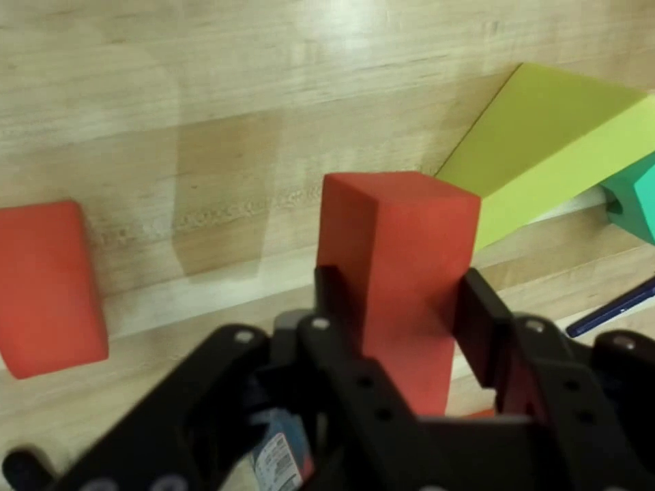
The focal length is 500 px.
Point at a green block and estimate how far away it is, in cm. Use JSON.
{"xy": [653, 195], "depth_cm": 30.8}
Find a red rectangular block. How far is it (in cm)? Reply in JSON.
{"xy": [406, 255], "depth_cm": 14.5}
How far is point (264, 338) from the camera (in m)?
0.117
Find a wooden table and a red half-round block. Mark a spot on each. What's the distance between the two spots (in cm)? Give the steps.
Wooden table: pixel (144, 54), depth ~ 19.7 cm
Red half-round block: pixel (43, 289), depth ~ 19.6 cm
Offset across the image ~ 10.1 cm
Depth offset = 19.7 - 19.6 = 0.1 cm
Distance = sqrt(offset across the image**2 + depth offset**2) = sqrt(10.1**2 + 0.1**2) = 10.1 cm
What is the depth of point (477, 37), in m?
0.250
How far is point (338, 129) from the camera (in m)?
0.247
